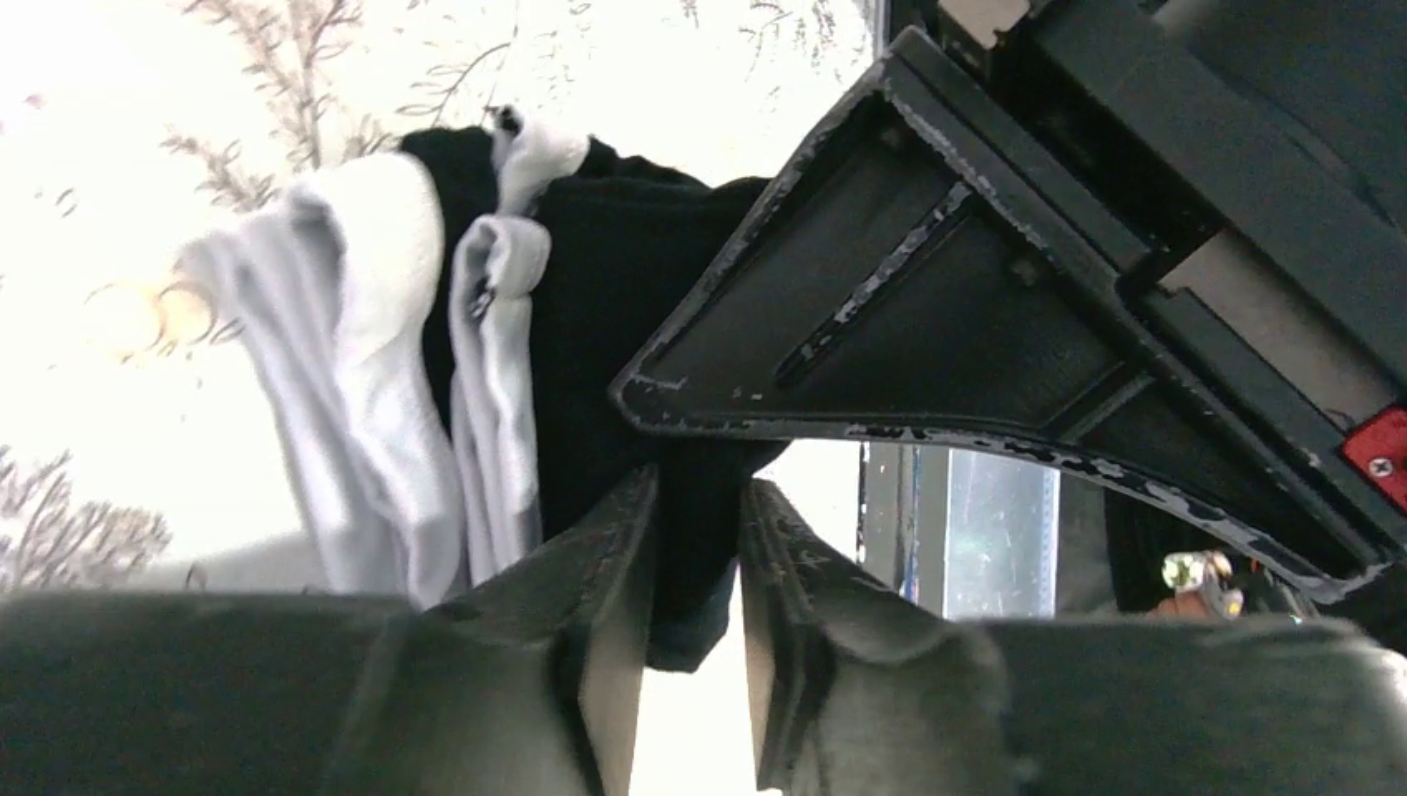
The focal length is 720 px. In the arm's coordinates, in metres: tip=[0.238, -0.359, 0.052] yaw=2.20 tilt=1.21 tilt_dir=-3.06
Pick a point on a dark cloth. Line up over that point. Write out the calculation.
Dark cloth: pixel (637, 223)
Going straight down, the gripper lands at: (696, 495)
Error right in the image ≈ -0.022 m
Error up in the image ≈ 0.052 m
Image right, in the arm's axes = (cos(yaw), sin(yaw)) = (cos(2.20), sin(2.20)) = (-0.589, 0.808)
Image up, in the arm's axes = (-sin(yaw), cos(yaw)) = (-0.808, -0.589)
Move = error right × image right + error up × image up = -0.022 × (-0.589, 0.808) + 0.052 × (-0.808, -0.589) = (-0.029, -0.048) m
Goal = tip + move = (0.238, -0.359) + (-0.029, -0.048) = (0.209, -0.407) m
Distance to move = √((-0.029)² + (-0.048)²) = 0.056 m
Lined up to begin with (within 0.02 m)? 0.056 ≥ 0.02, so no
